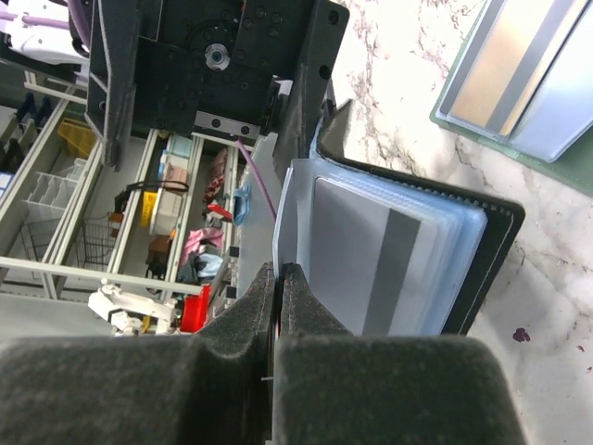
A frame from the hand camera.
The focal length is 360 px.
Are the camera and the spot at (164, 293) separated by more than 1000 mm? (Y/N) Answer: Y.
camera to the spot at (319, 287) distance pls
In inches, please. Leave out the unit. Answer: 6.2
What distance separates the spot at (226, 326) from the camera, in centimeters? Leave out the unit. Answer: 8.5
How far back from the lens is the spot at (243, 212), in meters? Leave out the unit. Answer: 0.947
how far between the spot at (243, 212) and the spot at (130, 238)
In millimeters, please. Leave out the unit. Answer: 1619
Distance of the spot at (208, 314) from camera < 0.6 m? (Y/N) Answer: N.
